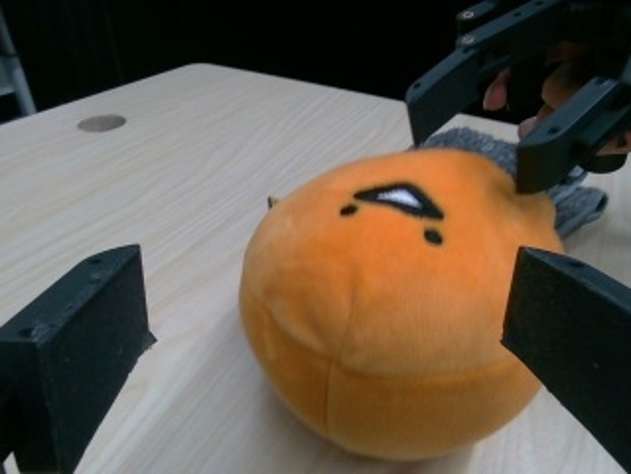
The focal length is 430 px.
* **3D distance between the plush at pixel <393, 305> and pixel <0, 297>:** 9.0 inches.
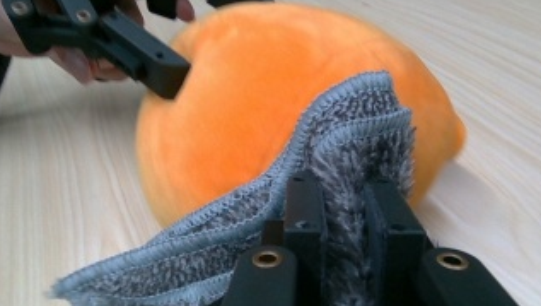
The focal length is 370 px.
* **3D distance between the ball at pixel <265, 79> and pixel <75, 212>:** 6.0 inches.
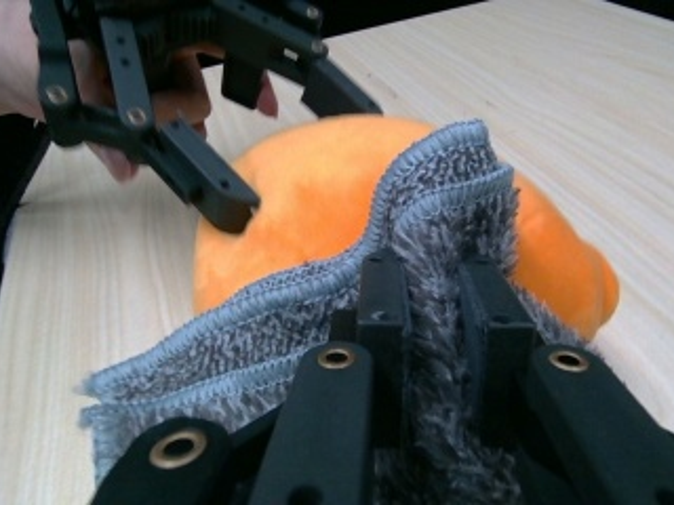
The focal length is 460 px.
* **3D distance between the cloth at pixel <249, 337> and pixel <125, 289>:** 7.1 inches.
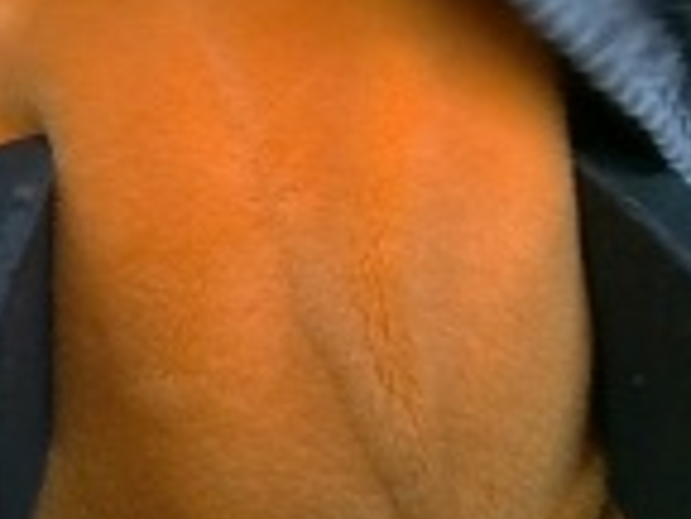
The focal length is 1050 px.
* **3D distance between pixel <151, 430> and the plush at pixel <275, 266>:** 0.6 inches.
